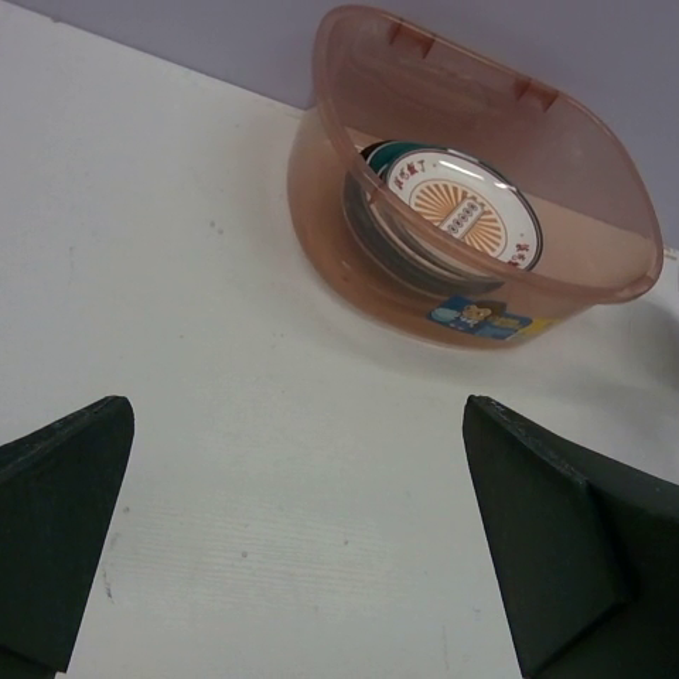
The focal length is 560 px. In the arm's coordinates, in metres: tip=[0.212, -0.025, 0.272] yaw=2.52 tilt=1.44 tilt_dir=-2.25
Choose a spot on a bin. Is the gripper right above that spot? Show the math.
Bin: at (335, 228)
Going straight down, the gripper lands at: (151, 571)
Gap right in the image ≈ 0.123 m
Gap up in the image ≈ 0.314 m
Image right, in the arm's axes = (cos(yaw), sin(yaw)) = (cos(2.52), sin(2.52)) = (-0.813, 0.582)
Image up, in the arm's axes = (-sin(yaw), cos(yaw)) = (-0.582, -0.813)
Move = gap right × image right + gap up × image up = 0.123 × (-0.813, 0.582) + 0.314 × (-0.582, -0.813) = (-0.283, -0.184) m
Target = tip + move = (0.212, -0.025) + (-0.283, -0.184) = (-0.071, -0.209) m
Length of the move = √((-0.283)² + (-0.184)²) = 0.338 m
Lined up (within 0.02 m)? 0.338 ≥ 0.02, so no
